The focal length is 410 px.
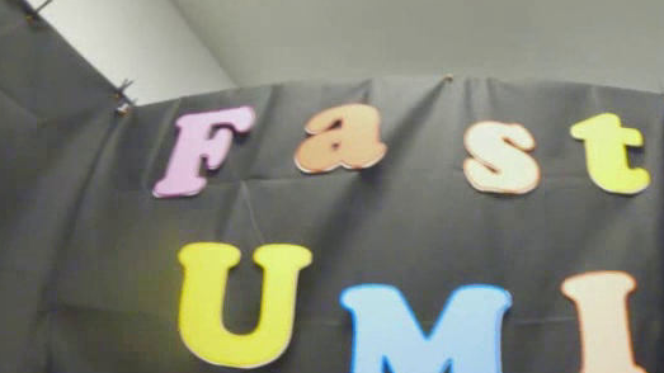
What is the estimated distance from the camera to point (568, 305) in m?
0.618

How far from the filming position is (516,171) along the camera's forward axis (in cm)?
80.0

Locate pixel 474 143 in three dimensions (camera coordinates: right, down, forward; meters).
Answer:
(0.317, -0.118, 0.884)

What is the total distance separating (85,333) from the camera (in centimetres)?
90.1

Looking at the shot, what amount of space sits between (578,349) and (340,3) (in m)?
2.143

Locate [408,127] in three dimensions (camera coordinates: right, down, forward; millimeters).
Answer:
(178, -166, 969)

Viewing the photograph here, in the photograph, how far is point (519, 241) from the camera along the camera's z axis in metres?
0.736

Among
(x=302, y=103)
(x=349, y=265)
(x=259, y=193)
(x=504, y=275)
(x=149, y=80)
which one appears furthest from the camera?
(x=149, y=80)

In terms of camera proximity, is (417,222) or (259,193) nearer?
(417,222)

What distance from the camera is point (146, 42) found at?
1856 millimetres

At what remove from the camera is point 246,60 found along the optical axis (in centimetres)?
254.9

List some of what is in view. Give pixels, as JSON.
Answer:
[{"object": "white wall", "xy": [94, 6]}]

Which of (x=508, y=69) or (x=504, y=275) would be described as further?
(x=508, y=69)

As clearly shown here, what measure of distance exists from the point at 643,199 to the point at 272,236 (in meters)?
0.809

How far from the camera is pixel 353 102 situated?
3.668 feet

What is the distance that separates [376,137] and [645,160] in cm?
63.2

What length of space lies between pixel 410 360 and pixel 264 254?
424 mm

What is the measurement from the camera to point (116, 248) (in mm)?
1036
